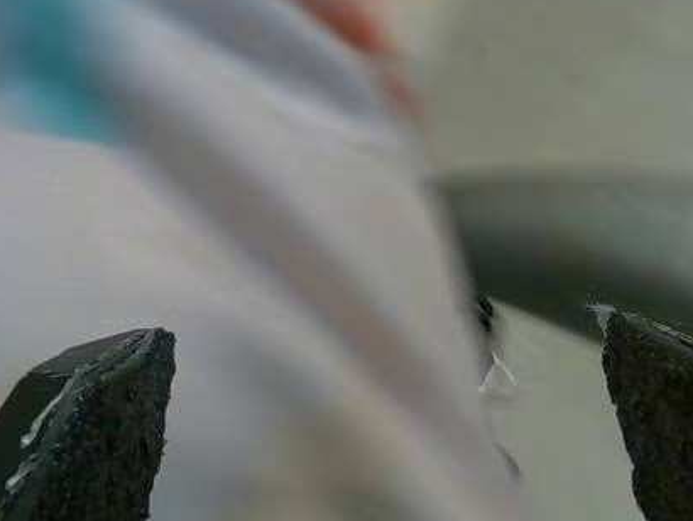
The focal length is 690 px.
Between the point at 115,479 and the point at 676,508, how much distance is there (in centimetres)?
6.9

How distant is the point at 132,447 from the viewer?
0.090 m

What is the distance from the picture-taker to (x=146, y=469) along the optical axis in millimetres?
96

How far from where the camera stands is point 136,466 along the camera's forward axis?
0.091 meters

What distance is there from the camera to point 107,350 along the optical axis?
0.288 feet

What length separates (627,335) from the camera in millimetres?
101

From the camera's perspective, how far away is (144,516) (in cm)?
9.7

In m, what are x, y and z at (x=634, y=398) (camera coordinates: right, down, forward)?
(0.040, 0.020, 0.098)

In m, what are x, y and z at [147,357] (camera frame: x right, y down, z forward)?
(-0.027, 0.014, 0.095)

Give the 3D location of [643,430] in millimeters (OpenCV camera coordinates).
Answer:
(41, 23, 95)

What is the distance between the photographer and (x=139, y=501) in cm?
9.4

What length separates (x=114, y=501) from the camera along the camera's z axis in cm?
8.3

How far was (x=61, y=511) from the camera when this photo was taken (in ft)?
0.220
